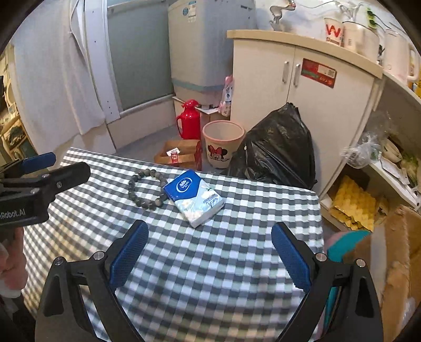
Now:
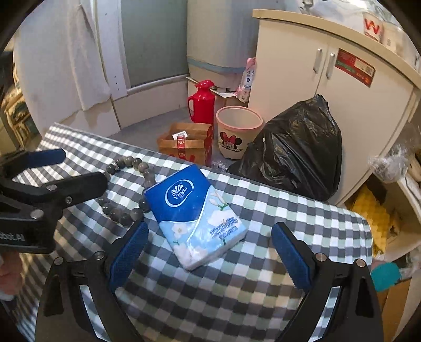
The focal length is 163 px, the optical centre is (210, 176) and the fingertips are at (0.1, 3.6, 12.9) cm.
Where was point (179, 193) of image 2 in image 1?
[184, 185]
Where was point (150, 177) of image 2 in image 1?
[164, 180]
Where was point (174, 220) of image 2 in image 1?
[183, 198]
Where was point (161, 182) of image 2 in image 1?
[171, 182]
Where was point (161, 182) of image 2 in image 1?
[171, 181]
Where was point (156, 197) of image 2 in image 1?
[170, 189]
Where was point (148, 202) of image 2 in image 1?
[165, 193]
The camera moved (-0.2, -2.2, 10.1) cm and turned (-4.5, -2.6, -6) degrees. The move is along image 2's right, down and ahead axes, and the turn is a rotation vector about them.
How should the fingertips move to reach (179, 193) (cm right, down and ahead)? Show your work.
Match in image 1: (184, 185)
Lens distortion: small
Without the rotation = (184, 185) rotated by (4.5, 2.6, 6) degrees = (191, 170)
Disparity in y = 170 - 193 = -23 px
Pixels from centre = 170 - 176 = -6 px
Depth = (focal length × move down - pixels from centre × move ahead) / disparity = (163 × (-2.2) - (-6) × 10.1) / (-23) = (-358.6 - (-60.6)) / (-23) = -298 / (-23) = 13.0 cm
Right of the camera = (x - centre x) × depth / focal length = (179 - 210) × 13.0 / 163 = -2.5 cm
Down from the camera = (y - centre y) × depth / focal length = (193 - 176) × 13.0 / 163 = 1.4 cm
From the fingertips = (right, down, depth) - fingertips = (-2.5, 1.4, 13.0) - (0.1, 3.6, 12.9) = (-2.6, -2.2, 0.1) cm
Between the fingers? no
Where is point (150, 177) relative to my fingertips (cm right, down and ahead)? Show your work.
Match in image 1: (164, 180)
Lens distortion: small
Without the rotation = (164, 180) rotated by (4.5, 2.6, 6) degrees = (172, 163)
Disparity in x = 172 - 150 = 22 px
Pixels from centre = 172 - 210 = -38 px
Depth = (focal length × move right - pixels from centre × move ahead) / disparity = (163 × (-0.2) - (-38) × 10.1) / 22 = (-32.6 - (-383.8)) / 22 = 351.2 / 22 = 16.0 cm
Right of the camera ≈ -6.1 cm
Down from the camera ≈ 0.1 cm
From the fingertips = (right, down, depth) - fingertips = (-6.1, 0.1, 16.0) - (0.1, 3.6, 12.9) = (-6.2, -3.5, 3.1) cm
Between the fingers? no
